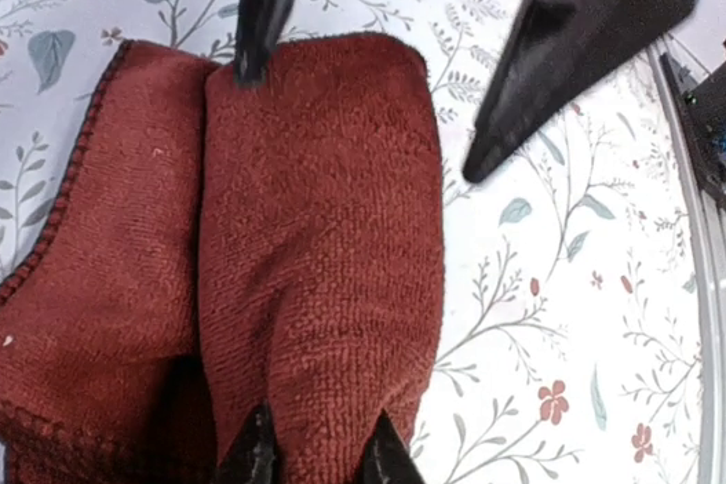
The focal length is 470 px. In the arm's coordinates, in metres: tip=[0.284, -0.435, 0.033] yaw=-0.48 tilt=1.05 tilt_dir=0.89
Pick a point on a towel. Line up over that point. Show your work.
Towel: at (236, 254)
Going straight down, the gripper lands at: (319, 424)
Offset right in the picture ~ -0.021 m
Offset up in the picture ~ 0.035 m
Picture right, in the arm's axes = (cos(yaw), sin(yaw)) = (cos(-0.48), sin(-0.48)) = (0.887, -0.462)
Picture up, in the arm's axes = (-sin(yaw), cos(yaw)) = (0.462, 0.887)
Move = offset right * picture right + offset up * picture up = -0.021 * (0.887, -0.462) + 0.035 * (0.462, 0.887) = (-0.002, 0.041) m
Goal = tip + move = (0.284, -0.435) + (-0.002, 0.041) = (0.282, -0.394) m
Length of the move = sqrt((-0.002)**2 + 0.041**2) = 0.041 m
Lined up to begin with (within 0.02 m)? 0.041 >= 0.02, so no
